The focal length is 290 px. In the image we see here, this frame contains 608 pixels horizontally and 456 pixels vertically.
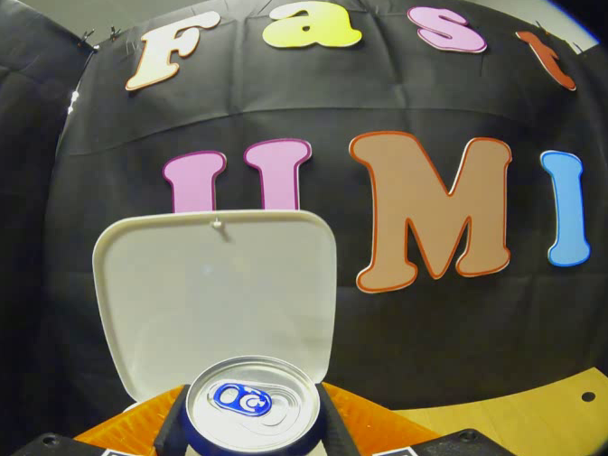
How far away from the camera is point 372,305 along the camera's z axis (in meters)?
0.49

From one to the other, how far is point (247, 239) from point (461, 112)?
1.669 feet

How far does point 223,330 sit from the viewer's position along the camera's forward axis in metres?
0.21

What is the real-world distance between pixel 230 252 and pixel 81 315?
679 mm

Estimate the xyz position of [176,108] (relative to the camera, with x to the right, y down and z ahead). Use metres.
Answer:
(-0.275, -0.318, 0.554)

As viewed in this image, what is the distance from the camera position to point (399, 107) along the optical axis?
0.48m

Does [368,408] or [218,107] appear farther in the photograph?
[218,107]

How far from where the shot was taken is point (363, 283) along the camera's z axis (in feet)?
1.61

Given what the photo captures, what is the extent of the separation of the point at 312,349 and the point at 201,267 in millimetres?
131

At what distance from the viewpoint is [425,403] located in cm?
48.1

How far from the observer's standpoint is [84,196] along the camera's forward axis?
0.59 meters

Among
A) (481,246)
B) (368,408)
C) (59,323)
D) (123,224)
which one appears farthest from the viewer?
(59,323)

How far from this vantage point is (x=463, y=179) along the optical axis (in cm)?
45.2

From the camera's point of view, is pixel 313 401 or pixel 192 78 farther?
pixel 192 78

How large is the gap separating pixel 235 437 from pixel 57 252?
81.5 centimetres

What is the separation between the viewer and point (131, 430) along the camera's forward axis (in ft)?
0.22

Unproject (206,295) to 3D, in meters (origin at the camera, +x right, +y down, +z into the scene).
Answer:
(-0.073, 0.058, 0.201)

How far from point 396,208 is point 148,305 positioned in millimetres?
406

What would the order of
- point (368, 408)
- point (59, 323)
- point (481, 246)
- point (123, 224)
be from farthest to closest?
point (59, 323) > point (481, 246) > point (123, 224) > point (368, 408)

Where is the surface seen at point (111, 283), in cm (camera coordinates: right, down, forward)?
(-13.9, 4.4, 17.0)

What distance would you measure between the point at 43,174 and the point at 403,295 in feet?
3.22

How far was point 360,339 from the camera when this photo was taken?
499 mm

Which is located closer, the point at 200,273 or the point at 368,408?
the point at 368,408
